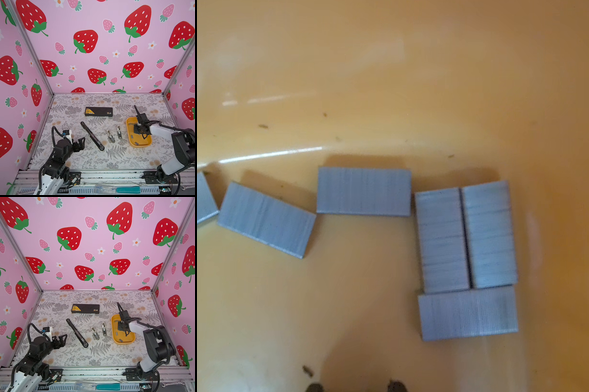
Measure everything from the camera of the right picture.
(1) Roughly how long would you say the staples at (363, 191) is, in centimeters? No need to be exact.
Solution: around 3 centimeters
(2) what depth is the staples at (363, 191) at
(in centimeters) No need to be exact.
Solution: around 9 centimeters
